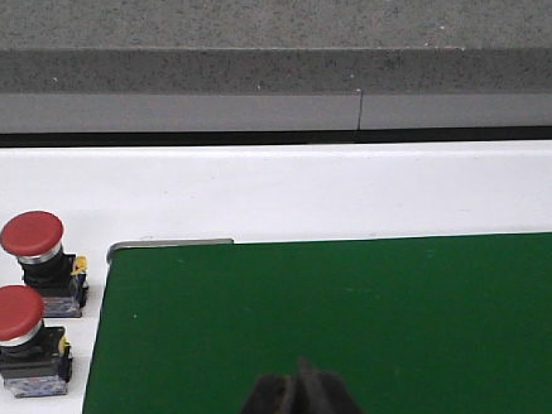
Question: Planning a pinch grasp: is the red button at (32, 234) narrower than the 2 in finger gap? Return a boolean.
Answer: True

